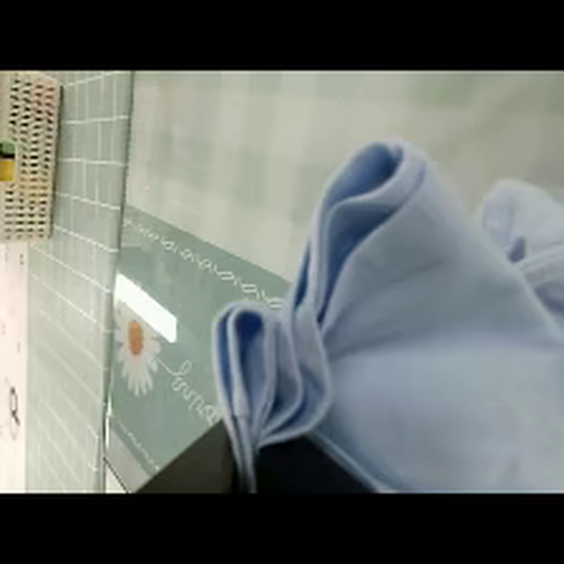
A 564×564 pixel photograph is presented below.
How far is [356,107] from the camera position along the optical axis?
0.33 m

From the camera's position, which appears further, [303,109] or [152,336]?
[152,336]

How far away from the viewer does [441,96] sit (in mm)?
277

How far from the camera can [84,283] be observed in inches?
29.69

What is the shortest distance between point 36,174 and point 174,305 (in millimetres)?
393

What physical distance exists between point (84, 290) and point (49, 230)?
0.15 metres

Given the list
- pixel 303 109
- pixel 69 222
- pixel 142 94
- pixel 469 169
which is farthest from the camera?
pixel 69 222

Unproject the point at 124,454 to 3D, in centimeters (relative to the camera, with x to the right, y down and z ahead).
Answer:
(-13.9, 16.4, 66.8)

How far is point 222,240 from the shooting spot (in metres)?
0.46

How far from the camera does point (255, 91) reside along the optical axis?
40.8cm

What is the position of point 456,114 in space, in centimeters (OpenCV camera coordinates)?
(9.9, -9.3, 27.0)

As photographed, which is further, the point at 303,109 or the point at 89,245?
the point at 89,245

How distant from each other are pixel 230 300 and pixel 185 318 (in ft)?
0.27

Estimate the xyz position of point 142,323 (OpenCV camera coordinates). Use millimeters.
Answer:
(-107, 11, 603)

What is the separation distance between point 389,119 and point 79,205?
0.54m

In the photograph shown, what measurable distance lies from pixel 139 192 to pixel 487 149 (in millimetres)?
401

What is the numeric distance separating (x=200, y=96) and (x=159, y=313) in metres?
0.21

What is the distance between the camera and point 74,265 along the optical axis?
786 millimetres

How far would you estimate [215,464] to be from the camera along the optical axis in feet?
0.48

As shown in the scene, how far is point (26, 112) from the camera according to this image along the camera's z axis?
0.76m

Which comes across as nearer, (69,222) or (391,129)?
(391,129)

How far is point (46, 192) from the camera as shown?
2.693 feet

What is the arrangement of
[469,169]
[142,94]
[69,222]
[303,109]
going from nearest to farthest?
1. [469,169]
2. [303,109]
3. [142,94]
4. [69,222]
